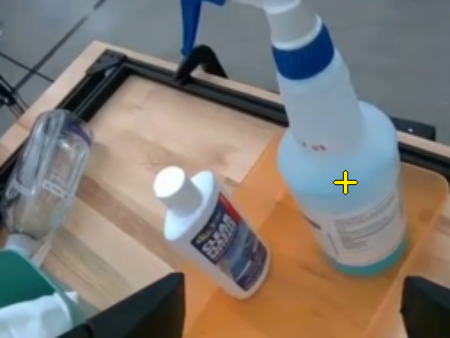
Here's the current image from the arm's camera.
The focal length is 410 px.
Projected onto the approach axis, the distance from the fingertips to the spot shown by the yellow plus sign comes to 17.0 cm.
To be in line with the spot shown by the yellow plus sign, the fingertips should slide 4.9 cm to the right.
